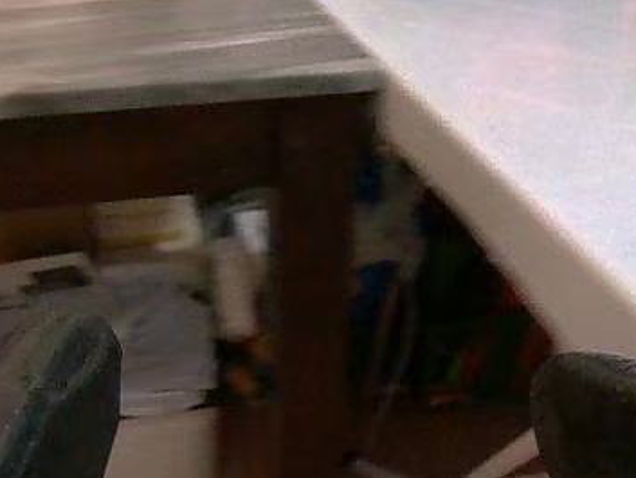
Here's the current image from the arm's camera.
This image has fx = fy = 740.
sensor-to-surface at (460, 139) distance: 403 mm.
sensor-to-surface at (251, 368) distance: 1109 mm.
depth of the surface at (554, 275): 322 mm.
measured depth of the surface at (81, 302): 1005 mm.
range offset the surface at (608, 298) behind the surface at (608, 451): 204 mm.
